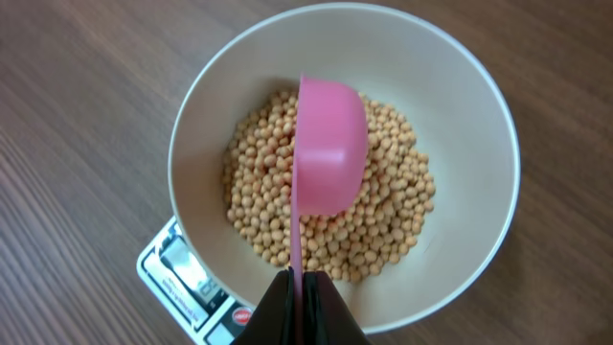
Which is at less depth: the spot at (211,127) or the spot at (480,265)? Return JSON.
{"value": "spot at (480,265)"}
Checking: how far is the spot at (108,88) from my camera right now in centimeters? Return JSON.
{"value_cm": 30}
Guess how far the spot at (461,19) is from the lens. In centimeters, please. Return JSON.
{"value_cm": 28}
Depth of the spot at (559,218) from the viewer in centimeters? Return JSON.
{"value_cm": 22}
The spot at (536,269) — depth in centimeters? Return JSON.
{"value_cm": 22}
